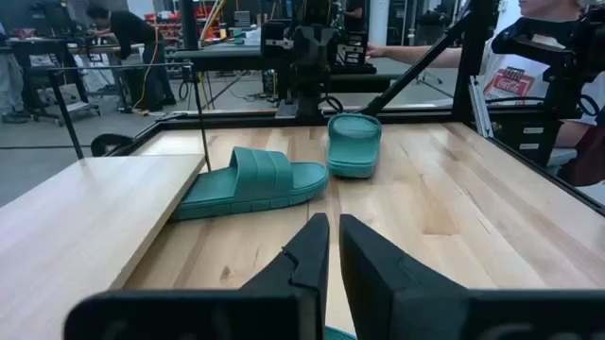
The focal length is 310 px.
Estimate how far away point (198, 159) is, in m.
0.371
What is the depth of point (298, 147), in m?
0.495
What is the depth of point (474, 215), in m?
0.324
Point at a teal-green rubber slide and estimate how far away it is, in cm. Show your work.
Pixel: (263, 183)
Opposite edges: (244, 147), (251, 211)
Span in the image = √((251 − 244)² + (211 − 147)²) = 64 px
True span ≈ 7.4 cm
Distance = focal length × true span ÷ span in the image = 310 × 7.4 ÷ 64 = 35.8 cm
